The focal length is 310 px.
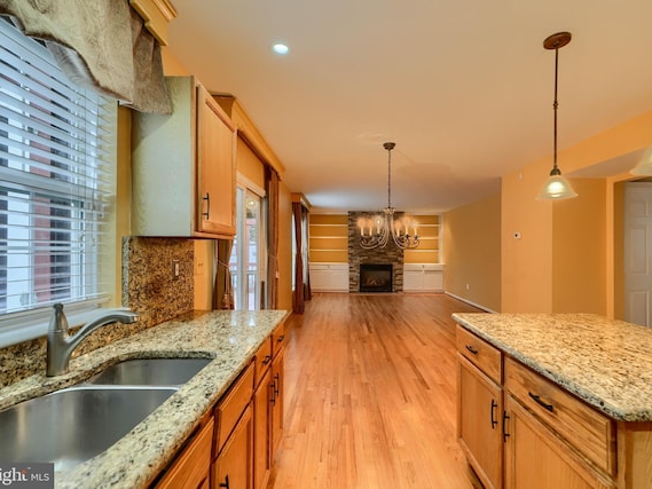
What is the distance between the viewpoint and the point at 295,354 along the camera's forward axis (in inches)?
153

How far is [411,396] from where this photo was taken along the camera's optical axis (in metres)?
2.77

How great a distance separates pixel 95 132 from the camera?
1437mm

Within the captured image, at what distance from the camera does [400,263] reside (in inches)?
372

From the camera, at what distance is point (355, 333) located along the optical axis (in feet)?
16.0

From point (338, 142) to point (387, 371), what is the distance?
2.56m

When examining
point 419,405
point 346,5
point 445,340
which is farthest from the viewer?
point 445,340

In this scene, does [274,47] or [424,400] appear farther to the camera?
[424,400]

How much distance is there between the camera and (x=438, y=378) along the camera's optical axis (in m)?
3.12

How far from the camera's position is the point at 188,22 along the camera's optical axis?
1.71 metres

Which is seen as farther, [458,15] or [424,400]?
[424,400]

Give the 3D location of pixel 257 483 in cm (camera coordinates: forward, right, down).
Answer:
(143, -31, 109)

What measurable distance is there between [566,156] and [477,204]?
3.77 metres

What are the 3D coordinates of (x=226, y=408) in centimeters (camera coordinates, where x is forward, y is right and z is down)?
(106, -33, 55)

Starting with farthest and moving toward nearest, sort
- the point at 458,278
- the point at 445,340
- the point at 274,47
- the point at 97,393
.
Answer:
the point at 458,278 > the point at 445,340 > the point at 274,47 > the point at 97,393

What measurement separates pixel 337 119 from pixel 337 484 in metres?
2.74

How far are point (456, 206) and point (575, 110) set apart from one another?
5918mm

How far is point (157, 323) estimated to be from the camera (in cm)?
175

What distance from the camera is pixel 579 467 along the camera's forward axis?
0.94 metres

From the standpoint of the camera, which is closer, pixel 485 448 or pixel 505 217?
pixel 485 448

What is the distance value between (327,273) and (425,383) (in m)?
6.58

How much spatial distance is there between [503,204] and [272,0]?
185 inches

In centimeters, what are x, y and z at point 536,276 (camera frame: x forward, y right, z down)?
(400, 281, 43)
